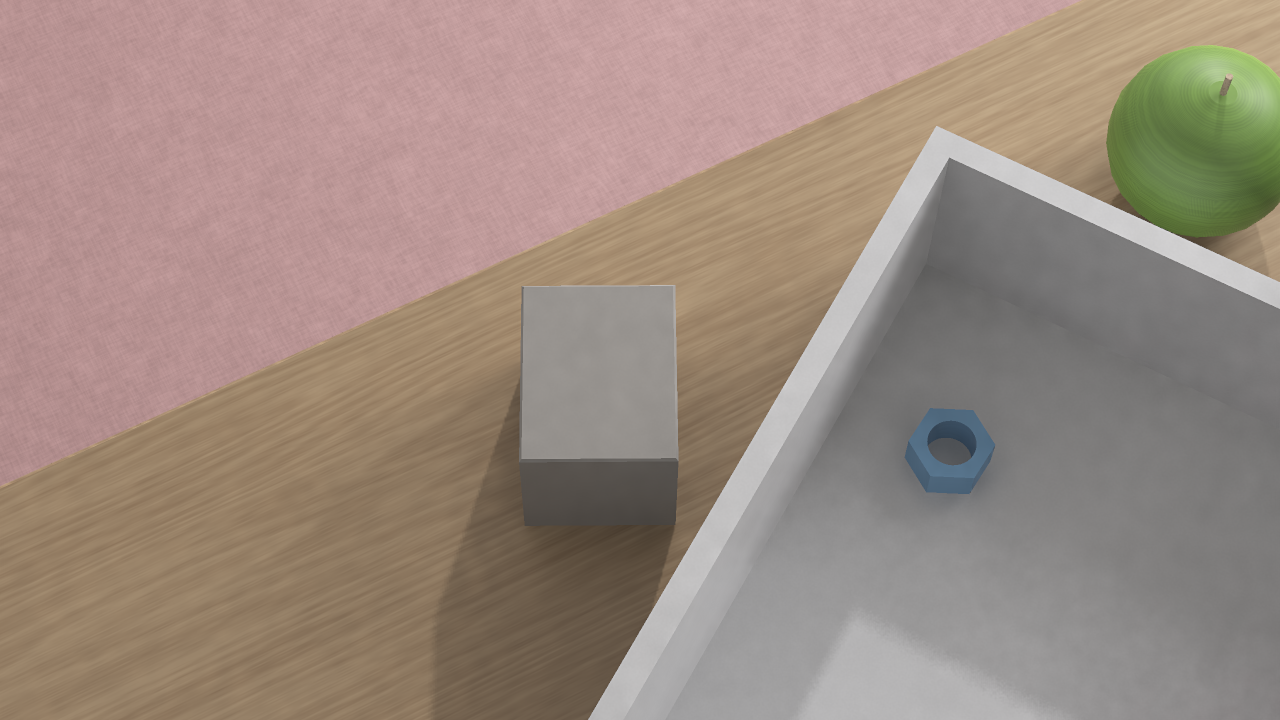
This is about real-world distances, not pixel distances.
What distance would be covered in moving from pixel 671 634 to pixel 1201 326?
219 millimetres

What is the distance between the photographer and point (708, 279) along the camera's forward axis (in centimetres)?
89.5

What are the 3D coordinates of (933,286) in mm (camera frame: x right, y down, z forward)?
(105, -26, 891)

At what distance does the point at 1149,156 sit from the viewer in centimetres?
86.3

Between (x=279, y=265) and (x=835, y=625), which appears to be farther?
(x=279, y=265)

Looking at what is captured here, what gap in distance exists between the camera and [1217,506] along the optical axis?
852mm

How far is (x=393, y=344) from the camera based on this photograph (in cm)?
88.2

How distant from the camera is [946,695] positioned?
0.82m

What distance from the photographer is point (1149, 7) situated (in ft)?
3.12

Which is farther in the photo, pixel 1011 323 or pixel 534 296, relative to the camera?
pixel 1011 323

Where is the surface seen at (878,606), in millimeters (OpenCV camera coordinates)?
(80, 83, 835)

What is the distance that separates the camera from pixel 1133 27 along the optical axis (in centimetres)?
94.6

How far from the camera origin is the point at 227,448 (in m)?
0.86

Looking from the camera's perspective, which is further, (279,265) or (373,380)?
(279,265)

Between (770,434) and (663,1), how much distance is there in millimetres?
1346

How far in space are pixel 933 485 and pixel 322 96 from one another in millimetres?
1276

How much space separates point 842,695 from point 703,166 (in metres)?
1.23
